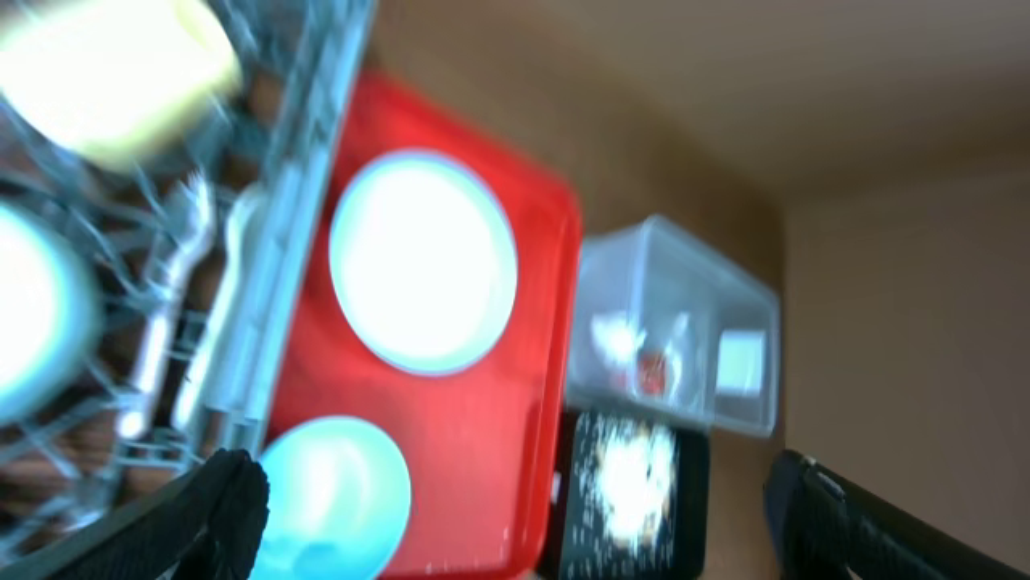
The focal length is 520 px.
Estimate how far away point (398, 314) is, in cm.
44.0
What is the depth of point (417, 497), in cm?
43.5
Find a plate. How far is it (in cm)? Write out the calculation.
Position in the image: (422, 260)
Opposite edges: (423, 152), (423, 374)
Span in pixels = 374 - 152 = 222 px
Actual span ≈ 19.9 cm
Depth = focal length · actual span / span in pixels = 520 · 19.9 / 222 = 46.6 cm
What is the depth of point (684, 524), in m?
0.665
